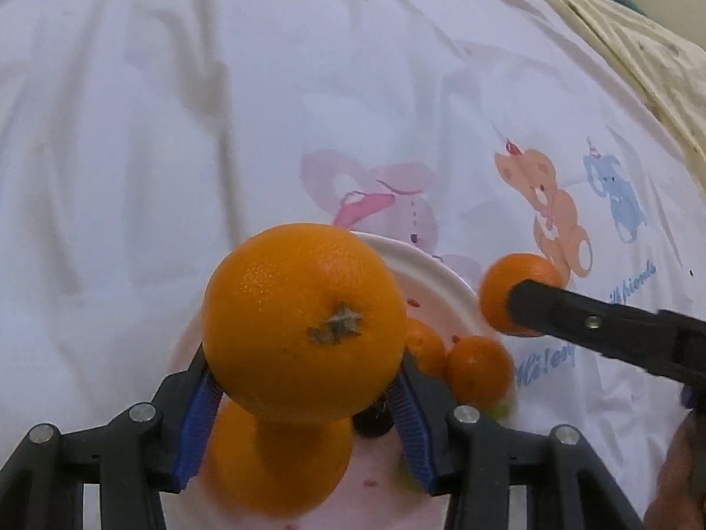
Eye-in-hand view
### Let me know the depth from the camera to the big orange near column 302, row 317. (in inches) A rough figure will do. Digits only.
3

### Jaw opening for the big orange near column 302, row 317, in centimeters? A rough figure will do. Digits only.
5

